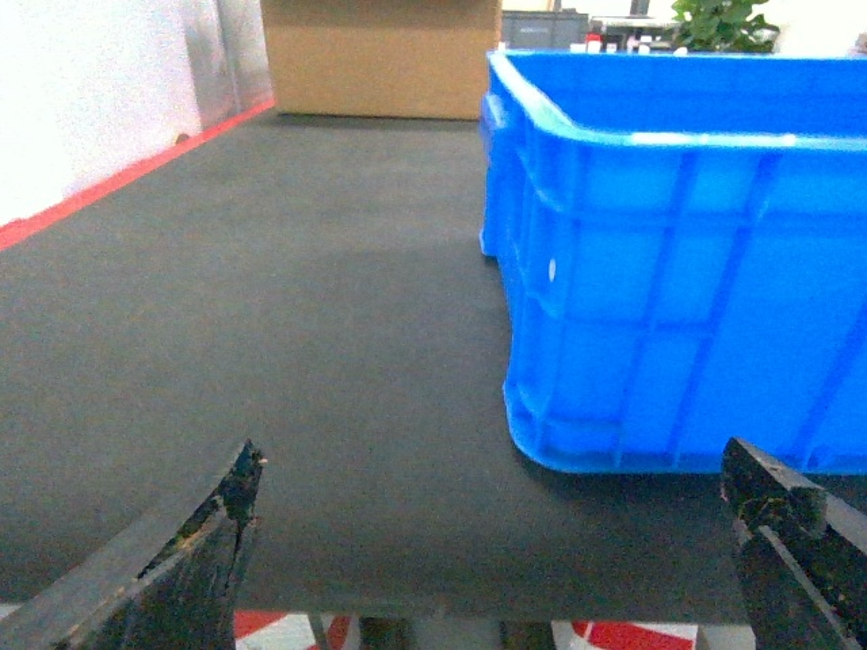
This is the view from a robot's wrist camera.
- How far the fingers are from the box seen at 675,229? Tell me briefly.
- Measured from the fingertips, the box seen at 675,229 is 0.148 meters away.
